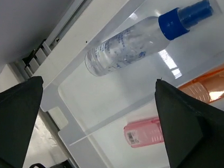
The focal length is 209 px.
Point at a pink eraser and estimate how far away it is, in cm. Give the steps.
Location: (143, 132)
Edge pixels: (140, 120), (145, 145)
Apparent span = √((145 - 140)² + (145 - 120)²) = 25 px
True span ≈ 2.9 cm
Distance from the camera = focal length · true span / apparent span = 209 · 2.9 / 25 = 24.2 cm
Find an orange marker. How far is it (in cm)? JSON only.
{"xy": [217, 81], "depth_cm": 17.3}
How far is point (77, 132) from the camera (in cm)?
29.6
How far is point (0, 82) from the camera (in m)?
0.398
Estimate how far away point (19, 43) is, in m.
0.318
